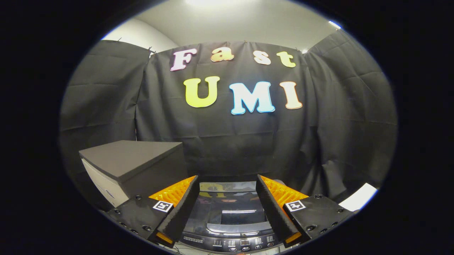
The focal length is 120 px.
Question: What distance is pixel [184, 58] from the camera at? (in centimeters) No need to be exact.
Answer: 89 centimeters

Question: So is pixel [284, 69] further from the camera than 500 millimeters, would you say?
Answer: Yes

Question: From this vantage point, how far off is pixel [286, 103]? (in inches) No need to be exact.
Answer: 35 inches

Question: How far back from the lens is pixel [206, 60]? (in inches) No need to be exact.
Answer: 36 inches

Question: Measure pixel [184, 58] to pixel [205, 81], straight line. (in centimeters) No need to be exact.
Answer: 43 centimeters

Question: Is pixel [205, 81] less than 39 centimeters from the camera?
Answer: No

